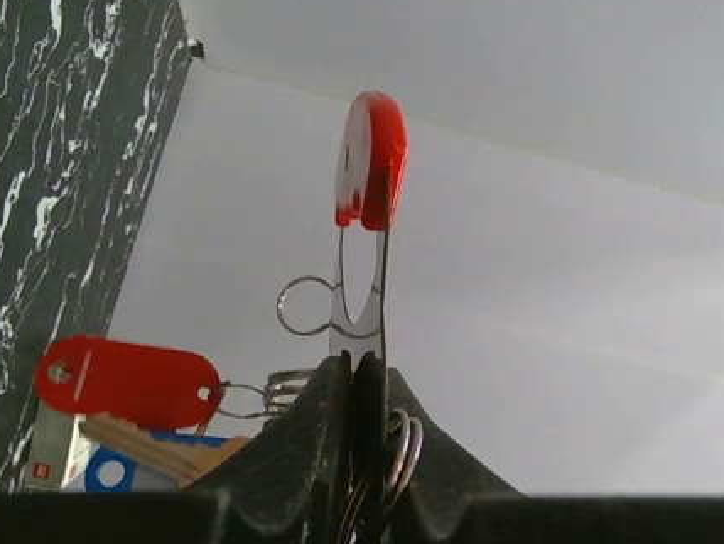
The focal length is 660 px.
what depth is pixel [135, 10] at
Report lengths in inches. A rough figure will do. 23 in
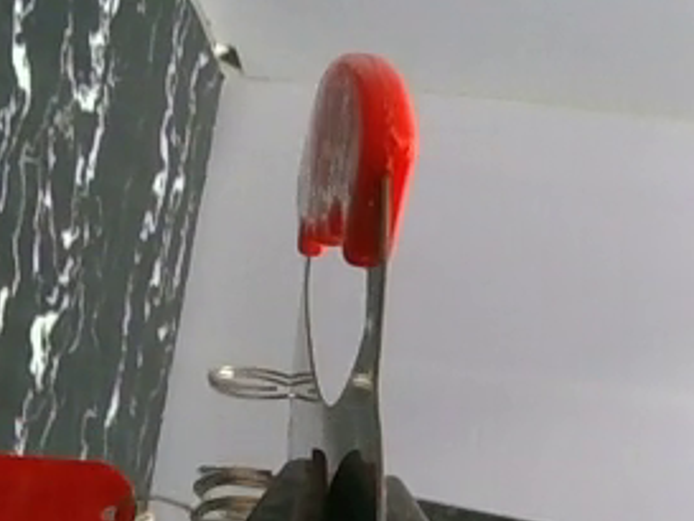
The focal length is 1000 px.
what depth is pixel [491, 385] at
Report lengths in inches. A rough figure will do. 31 in
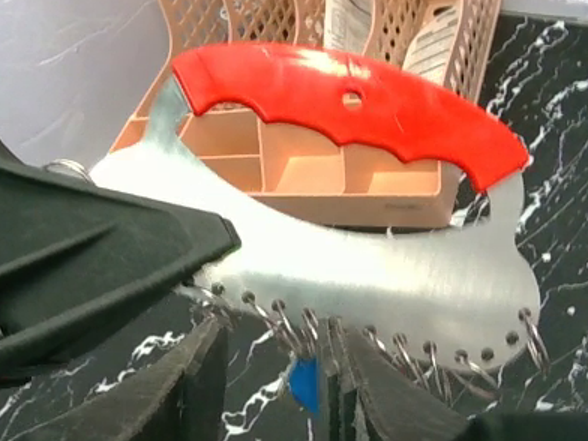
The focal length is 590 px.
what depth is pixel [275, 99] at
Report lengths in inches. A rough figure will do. 7 in
